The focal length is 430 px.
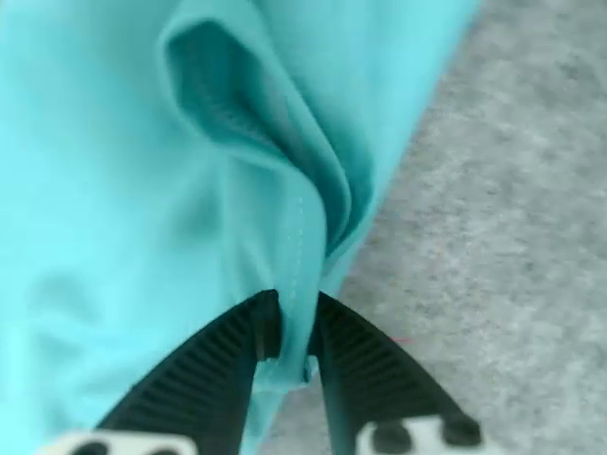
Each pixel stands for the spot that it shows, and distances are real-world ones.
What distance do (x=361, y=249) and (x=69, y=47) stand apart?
11.1 centimetres

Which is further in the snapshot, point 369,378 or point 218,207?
point 218,207

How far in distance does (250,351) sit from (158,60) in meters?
0.09

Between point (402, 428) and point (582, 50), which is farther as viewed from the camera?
point (582, 50)

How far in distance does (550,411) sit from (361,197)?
0.362 ft

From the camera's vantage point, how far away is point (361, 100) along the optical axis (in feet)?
0.43

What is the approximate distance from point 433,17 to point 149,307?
0.427 feet

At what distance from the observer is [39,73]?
0.430 ft

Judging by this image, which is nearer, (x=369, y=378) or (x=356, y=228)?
(x=369, y=378)

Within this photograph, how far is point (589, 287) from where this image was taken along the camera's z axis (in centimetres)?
14.9

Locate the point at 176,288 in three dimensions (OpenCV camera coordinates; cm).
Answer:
(-4.4, 2.1, 15.1)

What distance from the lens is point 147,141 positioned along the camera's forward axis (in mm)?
138

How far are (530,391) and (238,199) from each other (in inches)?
5.03

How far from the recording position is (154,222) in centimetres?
14.5

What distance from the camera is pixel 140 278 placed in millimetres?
150

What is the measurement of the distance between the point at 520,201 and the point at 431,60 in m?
0.06

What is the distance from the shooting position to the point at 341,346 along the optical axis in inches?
4.17

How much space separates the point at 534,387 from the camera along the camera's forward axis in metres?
0.16

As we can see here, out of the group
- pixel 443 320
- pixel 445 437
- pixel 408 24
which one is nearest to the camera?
pixel 445 437

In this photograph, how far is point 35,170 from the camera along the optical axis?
14.0cm

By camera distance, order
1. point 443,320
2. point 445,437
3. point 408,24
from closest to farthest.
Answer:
point 445,437, point 408,24, point 443,320

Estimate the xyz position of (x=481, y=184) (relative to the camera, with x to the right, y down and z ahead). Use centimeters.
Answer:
(5.9, -1.4, 14.3)

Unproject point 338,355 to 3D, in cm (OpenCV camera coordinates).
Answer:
(0.8, 3.0, 10.3)
